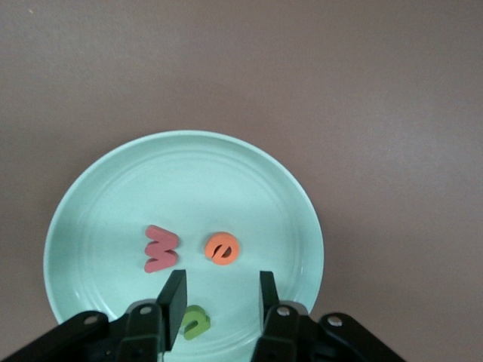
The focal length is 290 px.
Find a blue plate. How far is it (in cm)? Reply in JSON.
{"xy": [197, 184], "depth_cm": 22.1}
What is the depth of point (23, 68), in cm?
20.1
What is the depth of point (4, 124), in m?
0.20
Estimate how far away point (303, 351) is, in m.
0.10
